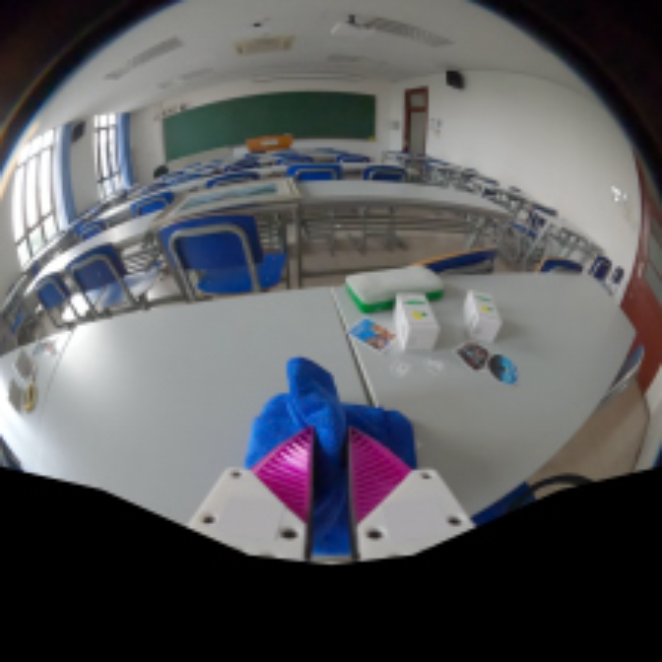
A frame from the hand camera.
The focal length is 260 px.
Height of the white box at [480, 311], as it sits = 4 centimeters
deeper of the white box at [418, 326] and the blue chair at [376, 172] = The blue chair
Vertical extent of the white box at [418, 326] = 4 centimeters
